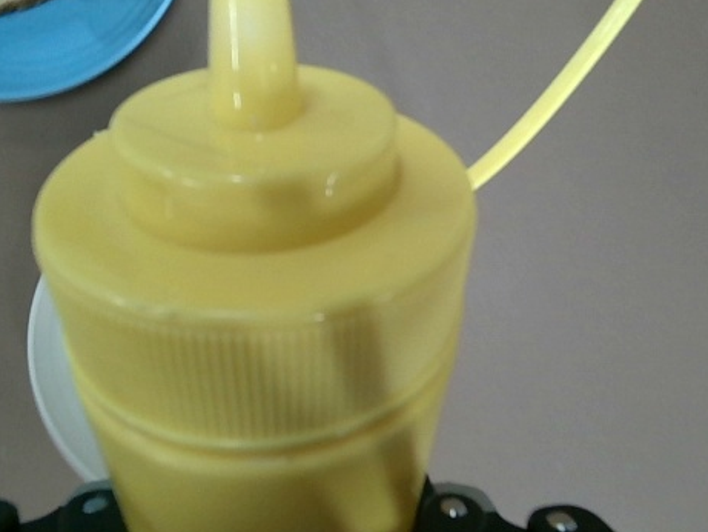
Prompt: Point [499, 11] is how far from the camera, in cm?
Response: 32.5

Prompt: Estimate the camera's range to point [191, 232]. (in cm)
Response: 6.6

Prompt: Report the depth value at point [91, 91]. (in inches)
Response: 12.1

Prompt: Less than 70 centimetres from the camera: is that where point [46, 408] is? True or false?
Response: true

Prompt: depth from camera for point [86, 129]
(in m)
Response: 0.310

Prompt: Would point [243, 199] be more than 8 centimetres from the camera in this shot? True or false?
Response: false

